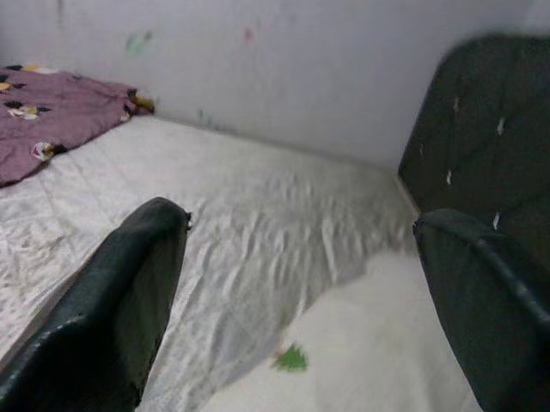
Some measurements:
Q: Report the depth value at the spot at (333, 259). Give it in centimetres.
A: Around 83.4 centimetres
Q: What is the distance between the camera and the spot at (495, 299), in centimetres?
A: Around 6.7 centimetres
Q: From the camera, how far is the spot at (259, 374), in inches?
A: Around 15.9 inches
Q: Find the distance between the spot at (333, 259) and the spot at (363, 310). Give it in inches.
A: Around 14.2 inches
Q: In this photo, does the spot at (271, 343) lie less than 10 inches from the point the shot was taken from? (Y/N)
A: N
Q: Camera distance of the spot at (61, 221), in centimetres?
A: Around 75.8 centimetres
